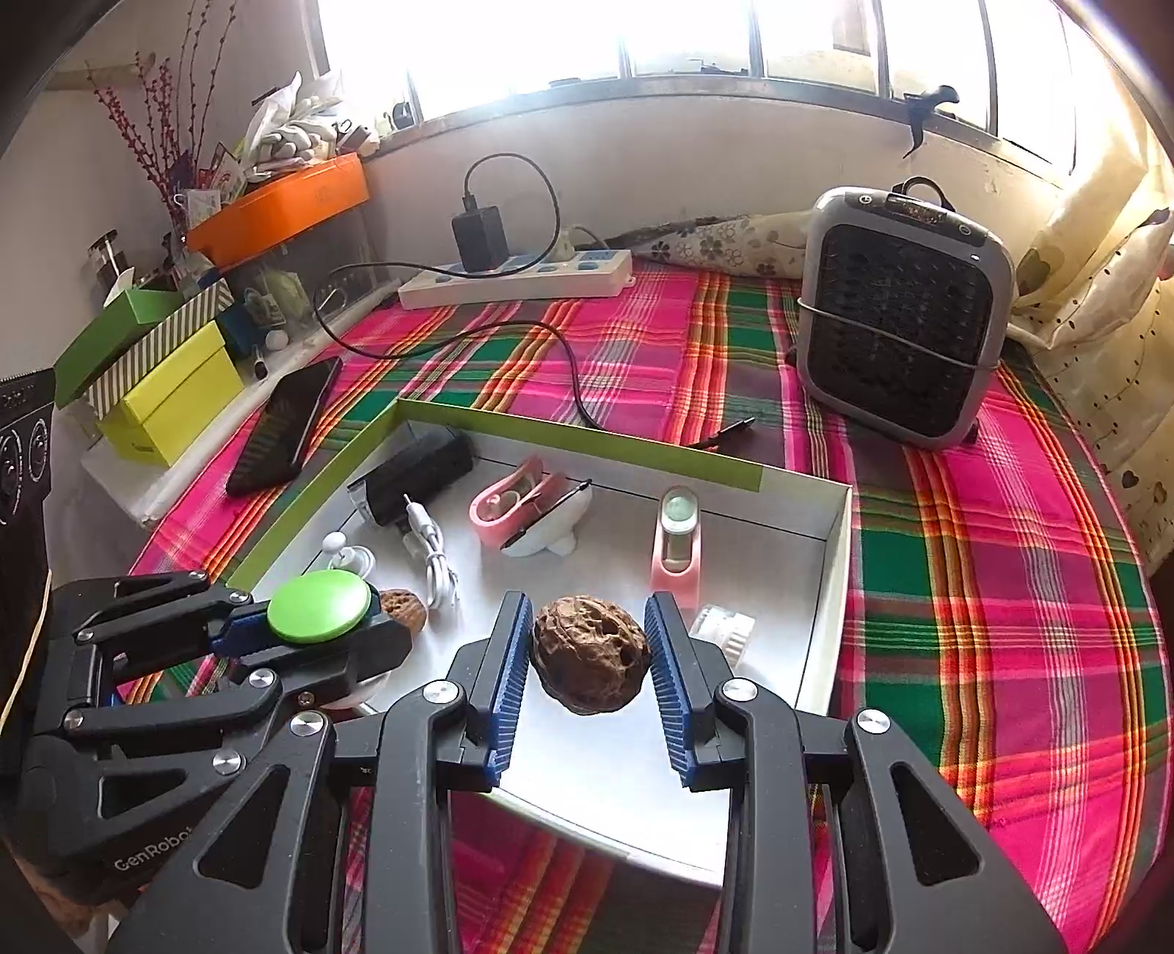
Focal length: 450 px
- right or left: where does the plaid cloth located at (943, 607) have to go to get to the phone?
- left
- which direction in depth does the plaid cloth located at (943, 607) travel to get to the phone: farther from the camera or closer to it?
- farther
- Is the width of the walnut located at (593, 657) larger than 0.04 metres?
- no
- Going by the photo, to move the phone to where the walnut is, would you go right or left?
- right
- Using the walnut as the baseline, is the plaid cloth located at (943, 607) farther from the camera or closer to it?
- farther
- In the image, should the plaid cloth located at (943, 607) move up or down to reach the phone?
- up
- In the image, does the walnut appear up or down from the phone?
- down
